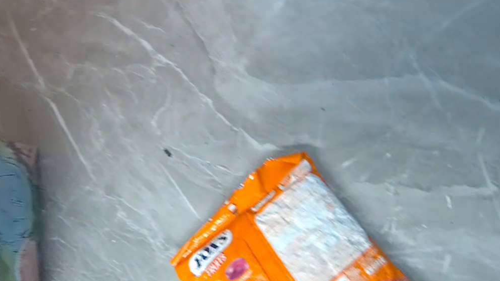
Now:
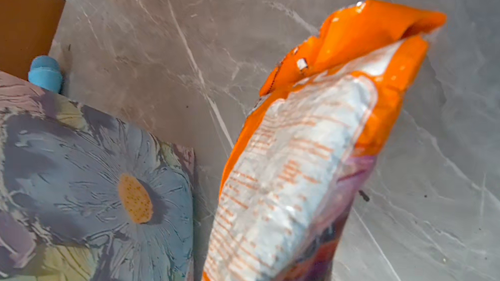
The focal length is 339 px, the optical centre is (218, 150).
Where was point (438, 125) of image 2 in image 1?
[212, 90]
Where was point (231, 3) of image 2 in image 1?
[64, 16]
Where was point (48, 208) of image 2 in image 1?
out of view
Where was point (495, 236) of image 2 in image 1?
[247, 160]
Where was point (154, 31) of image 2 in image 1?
out of view
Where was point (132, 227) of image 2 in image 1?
out of view
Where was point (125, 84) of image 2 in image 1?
out of view
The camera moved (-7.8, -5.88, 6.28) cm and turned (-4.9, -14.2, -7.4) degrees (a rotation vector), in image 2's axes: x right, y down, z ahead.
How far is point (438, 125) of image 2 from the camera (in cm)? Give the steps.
Same point in image 1: (212, 90)
Lens distortion: small
With the camera's turn undone = (212, 90) rotated by (4.9, 14.2, 7.4) degrees = (308, 63)
Parallax in x = 308 - 438 = -130 px
Pixels from centre = 308 - 218 = 90 px
Depth = (focal length * move right - pixels from centre * move ahead) / parallax = (339 * (-7.8) - 90 * 6.28) / (-130) = (-2644.2 - 565.2) / (-130) = -3209.4 / (-130) = 24.7 cm
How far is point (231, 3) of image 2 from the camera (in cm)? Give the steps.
Same point in image 1: (64, 16)
Lens distortion: small, but non-square pixels can throw off triangulation
Depth ≈ 39.6 cm
